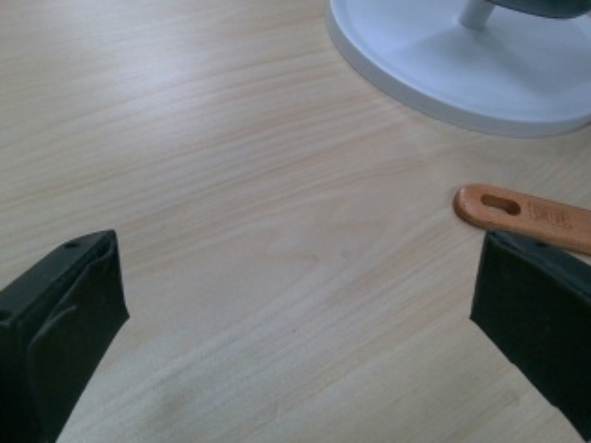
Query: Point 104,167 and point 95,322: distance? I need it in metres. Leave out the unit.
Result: 0.135
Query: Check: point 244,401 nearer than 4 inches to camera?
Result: No.
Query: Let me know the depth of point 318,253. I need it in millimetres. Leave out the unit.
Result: 186
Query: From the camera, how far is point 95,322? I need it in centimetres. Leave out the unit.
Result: 7.8
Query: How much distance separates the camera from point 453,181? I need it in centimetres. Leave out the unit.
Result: 22.5
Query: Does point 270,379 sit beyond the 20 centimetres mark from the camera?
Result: No.
